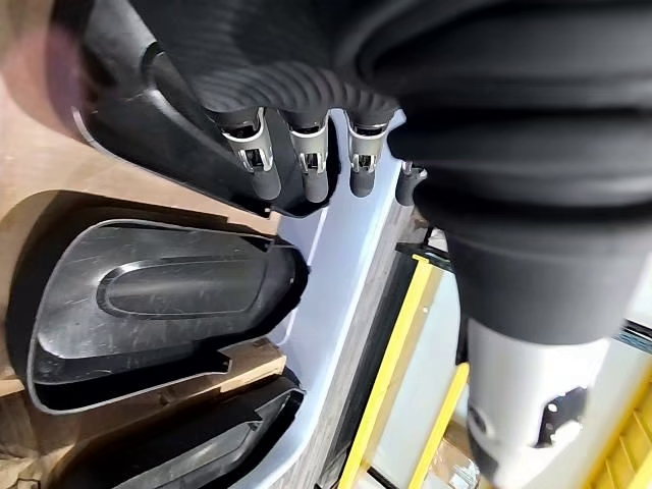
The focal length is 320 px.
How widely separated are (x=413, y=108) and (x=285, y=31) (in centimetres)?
3.0

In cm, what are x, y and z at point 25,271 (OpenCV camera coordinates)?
(-20.1, 0.6, 20.8)

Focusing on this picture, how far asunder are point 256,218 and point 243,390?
8.33 inches

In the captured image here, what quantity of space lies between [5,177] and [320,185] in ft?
0.658

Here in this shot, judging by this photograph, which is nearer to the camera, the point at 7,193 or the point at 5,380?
the point at 7,193

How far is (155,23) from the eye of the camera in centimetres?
6.9

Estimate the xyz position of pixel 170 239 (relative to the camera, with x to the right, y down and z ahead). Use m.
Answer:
(-0.155, -0.022, 0.305)

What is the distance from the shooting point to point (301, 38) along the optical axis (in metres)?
0.065

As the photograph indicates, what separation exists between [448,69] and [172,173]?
26.9cm

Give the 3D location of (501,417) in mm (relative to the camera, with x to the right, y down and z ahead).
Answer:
(35, 33, 68)

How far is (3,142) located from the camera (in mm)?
192

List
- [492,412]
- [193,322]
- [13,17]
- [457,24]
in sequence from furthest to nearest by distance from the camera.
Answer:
[193,322]
[13,17]
[492,412]
[457,24]

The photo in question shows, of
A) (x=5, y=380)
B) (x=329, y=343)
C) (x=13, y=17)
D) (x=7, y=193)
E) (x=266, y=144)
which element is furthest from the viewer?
(x=329, y=343)

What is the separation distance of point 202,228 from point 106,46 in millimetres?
156

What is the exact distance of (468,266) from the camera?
0.203 feet

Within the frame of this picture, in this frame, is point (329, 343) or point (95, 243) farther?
point (329, 343)

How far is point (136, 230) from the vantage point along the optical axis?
0.275 metres

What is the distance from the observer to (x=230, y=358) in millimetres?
386

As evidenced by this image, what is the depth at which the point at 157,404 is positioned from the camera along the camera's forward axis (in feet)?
1.024

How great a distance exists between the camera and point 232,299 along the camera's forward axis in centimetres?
39.2

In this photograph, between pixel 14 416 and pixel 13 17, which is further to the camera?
pixel 14 416

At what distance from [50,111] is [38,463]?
251 millimetres

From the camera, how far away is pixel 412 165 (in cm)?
14.8
